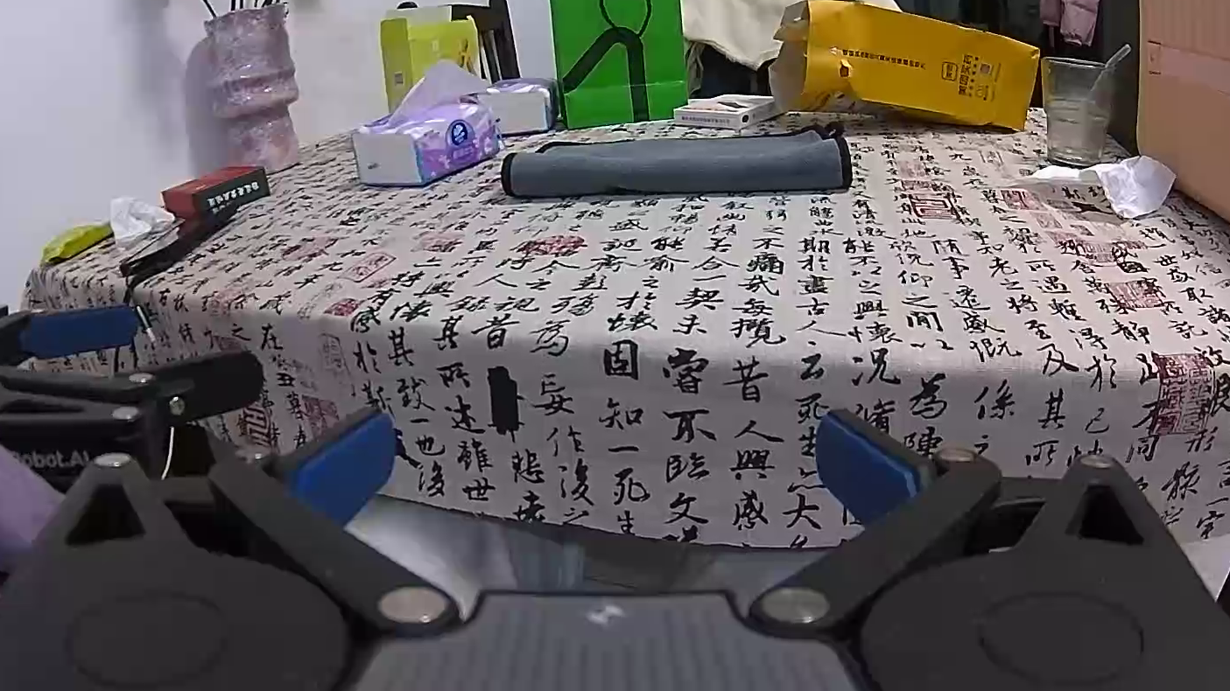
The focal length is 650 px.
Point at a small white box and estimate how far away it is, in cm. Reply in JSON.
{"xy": [734, 113], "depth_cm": 77.4}
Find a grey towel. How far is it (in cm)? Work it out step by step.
Position in the image: (807, 161)
Opposite edges: (502, 179), (849, 157)
Apparent span = √((849 − 502)² + (179 − 157)²) = 348 px
Actual span ≈ 28.9 cm
Distance from the camera = focal length × actual span ÷ apparent span = 650 × 28.9 ÷ 348 = 54.0 cm
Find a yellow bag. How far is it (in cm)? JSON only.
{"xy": [938, 70], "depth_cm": 67.0}
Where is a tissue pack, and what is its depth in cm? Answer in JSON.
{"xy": [447, 137], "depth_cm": 65.9}
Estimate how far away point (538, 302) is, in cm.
35.8
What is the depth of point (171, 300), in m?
0.43
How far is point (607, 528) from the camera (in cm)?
33.5
